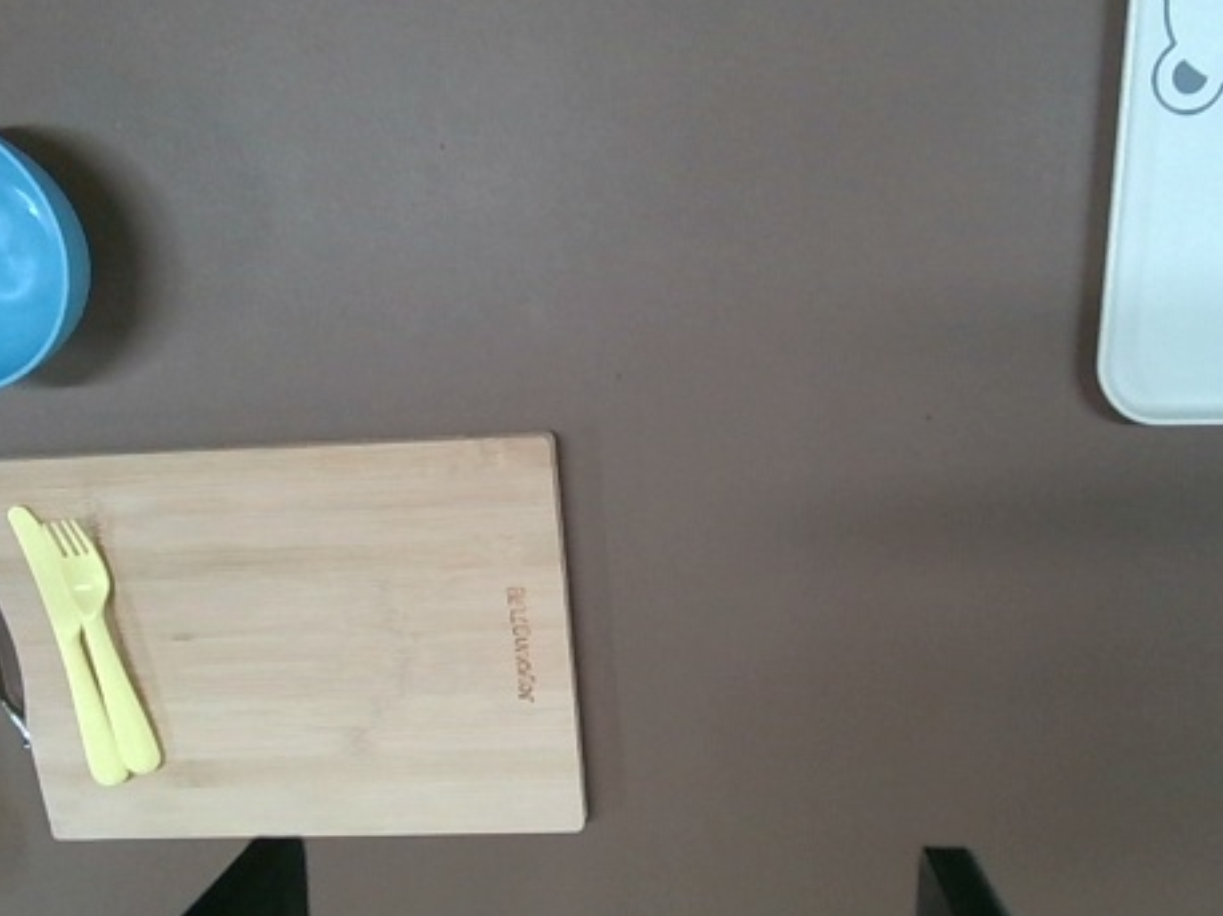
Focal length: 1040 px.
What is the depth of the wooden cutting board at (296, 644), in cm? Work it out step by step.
Real span ≈ 32.4 cm
Endpoints: (20, 658), (569, 632)
Apparent span = sqrt((569 - 20)^2 + (658 - 632)^2) = 550 px
Distance = focal length * real span / apparent span = 1040 * 32.4 / 550 = 61.3 cm
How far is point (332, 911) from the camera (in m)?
0.651
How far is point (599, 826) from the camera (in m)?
0.628
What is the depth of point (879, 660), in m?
0.593
